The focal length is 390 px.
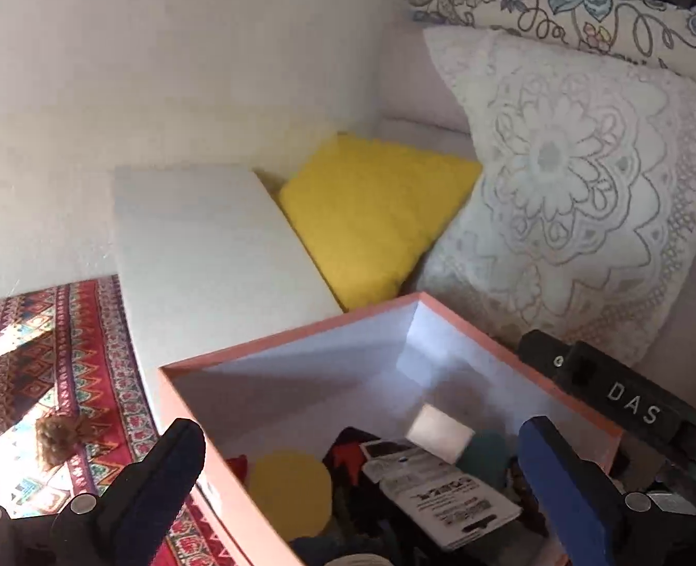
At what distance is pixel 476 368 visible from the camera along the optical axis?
1.410ft

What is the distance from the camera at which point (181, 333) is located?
0.436 metres

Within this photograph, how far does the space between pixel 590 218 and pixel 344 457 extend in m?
0.441

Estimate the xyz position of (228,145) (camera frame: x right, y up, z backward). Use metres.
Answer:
(-0.237, 0.273, -0.712)

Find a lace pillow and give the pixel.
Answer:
(588, 189)

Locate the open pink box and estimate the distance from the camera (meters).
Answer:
[240, 496], 0.201 meters

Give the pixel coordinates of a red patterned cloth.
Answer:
(27, 371)

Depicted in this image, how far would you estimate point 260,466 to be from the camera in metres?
0.310

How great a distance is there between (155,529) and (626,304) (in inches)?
22.39

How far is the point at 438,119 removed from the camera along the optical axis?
677 mm

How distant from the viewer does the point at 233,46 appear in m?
0.617

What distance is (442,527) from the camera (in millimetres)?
246

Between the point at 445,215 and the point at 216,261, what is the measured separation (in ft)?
1.211

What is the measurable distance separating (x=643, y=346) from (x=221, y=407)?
54.2 centimetres

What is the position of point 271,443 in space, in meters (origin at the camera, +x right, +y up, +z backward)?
(-0.080, -0.164, -0.372)

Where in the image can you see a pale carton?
(440,434)

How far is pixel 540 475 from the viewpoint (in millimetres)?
75

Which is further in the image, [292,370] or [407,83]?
[407,83]

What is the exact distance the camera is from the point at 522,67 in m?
0.486

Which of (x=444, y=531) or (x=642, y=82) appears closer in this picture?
(x=444, y=531)

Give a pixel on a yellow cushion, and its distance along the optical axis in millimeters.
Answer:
[375,215], 626 millimeters

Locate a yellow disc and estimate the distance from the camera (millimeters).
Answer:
(292,494), 293 millimeters

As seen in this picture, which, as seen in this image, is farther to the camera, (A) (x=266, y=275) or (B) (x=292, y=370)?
(A) (x=266, y=275)
